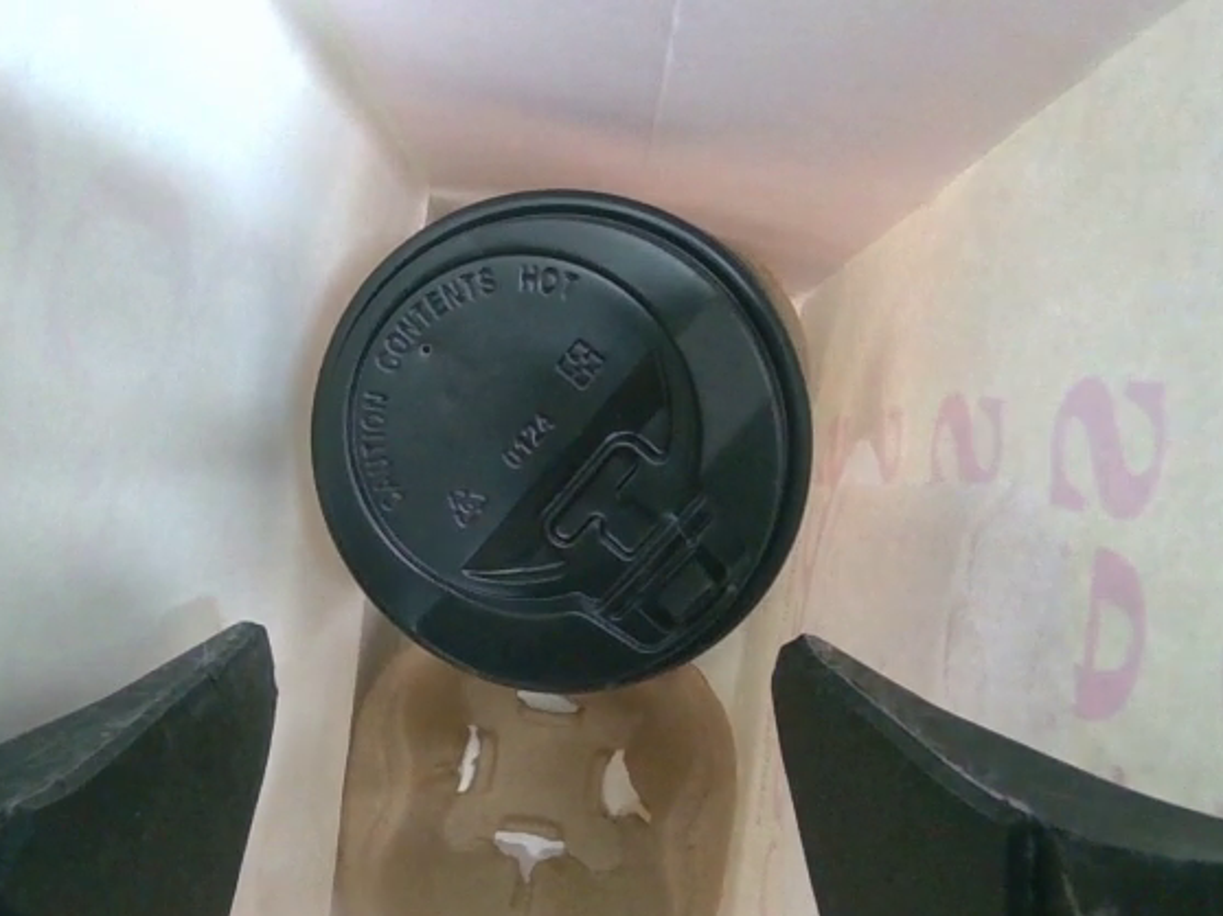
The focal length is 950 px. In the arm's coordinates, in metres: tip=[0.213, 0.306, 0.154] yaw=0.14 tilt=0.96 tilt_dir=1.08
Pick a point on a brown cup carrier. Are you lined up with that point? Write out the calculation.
Brown cup carrier: at (459, 877)
Spot straight below the gripper: (440, 626)
Offset right in the picture ≈ 0.035 m
Offset up in the picture ≈ -0.079 m
Picture right, in the arm's axes = (cos(yaw), sin(yaw)) = (cos(0.14), sin(0.14)) = (0.990, 0.140)
Picture up, in the arm's axes = (-sin(yaw), cos(yaw)) = (-0.140, 0.990)
Move = offset right × picture right + offset up × picture up = 0.035 × (0.990, 0.140) + (-0.079) × (-0.140, 0.990) = (0.046, -0.073) m
Target = tip + move = (0.213, 0.306) + (0.046, -0.073) = (0.259, 0.233) m
Distance to move = √(0.046² + (-0.073)²) = 0.086 m
Lined up (within 0.02 m)? 0.086 ≥ 0.02, so no
